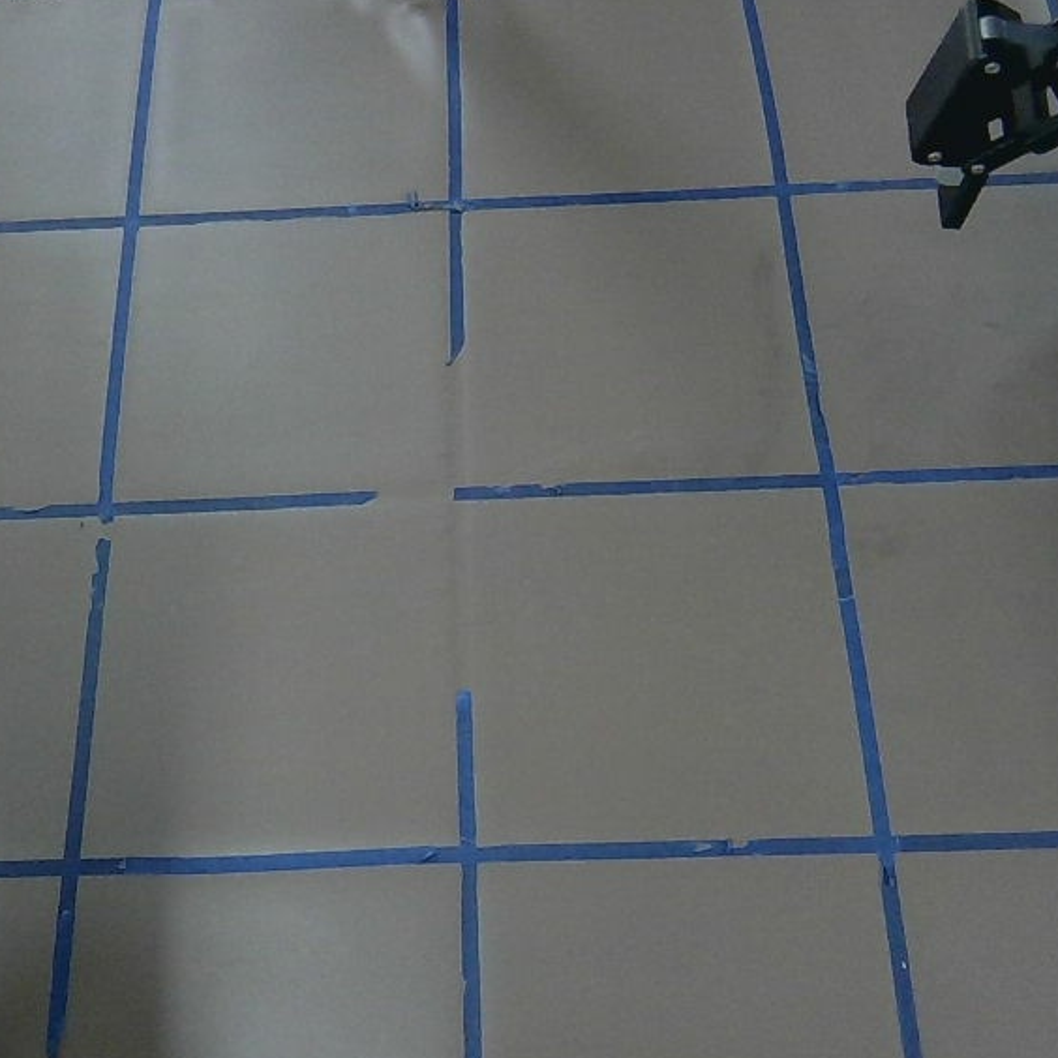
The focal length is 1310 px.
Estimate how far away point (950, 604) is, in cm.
83.2
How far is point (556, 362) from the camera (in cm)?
92.1
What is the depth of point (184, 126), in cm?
103.0
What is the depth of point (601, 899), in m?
0.773
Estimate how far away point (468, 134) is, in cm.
100.7
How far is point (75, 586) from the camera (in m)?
0.870
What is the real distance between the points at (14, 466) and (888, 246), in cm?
64.1
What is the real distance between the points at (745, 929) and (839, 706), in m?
0.149
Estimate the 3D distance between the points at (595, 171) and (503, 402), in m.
0.211
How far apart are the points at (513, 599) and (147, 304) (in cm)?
35.3
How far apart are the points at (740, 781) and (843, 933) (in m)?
0.102
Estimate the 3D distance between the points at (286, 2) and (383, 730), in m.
0.624
